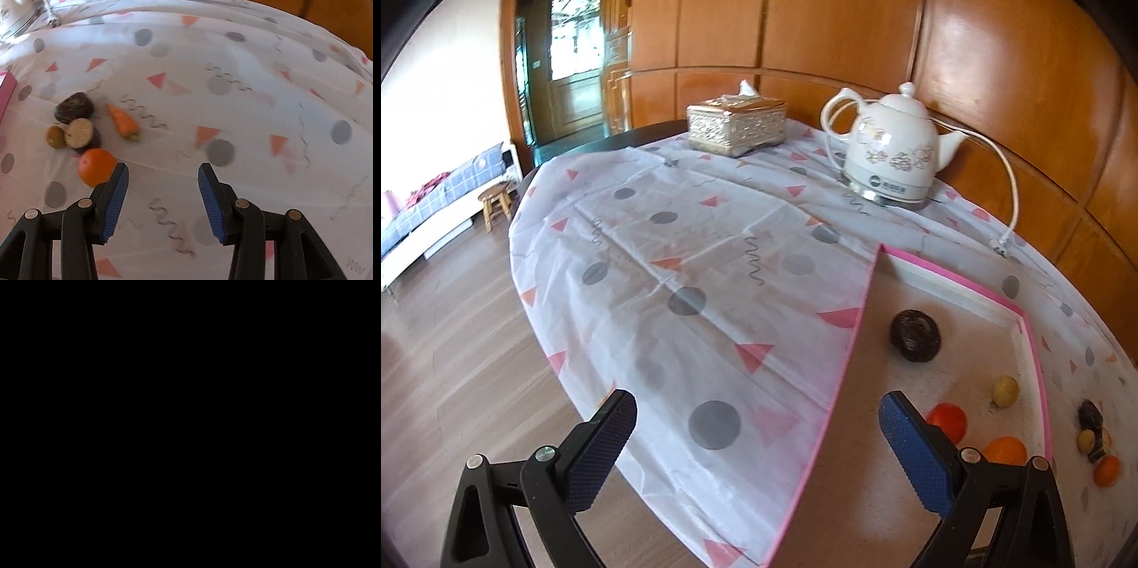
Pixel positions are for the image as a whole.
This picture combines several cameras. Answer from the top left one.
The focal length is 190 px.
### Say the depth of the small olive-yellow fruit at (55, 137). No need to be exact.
roughly 7 inches

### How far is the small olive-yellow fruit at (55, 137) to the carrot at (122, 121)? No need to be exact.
roughly 3 inches

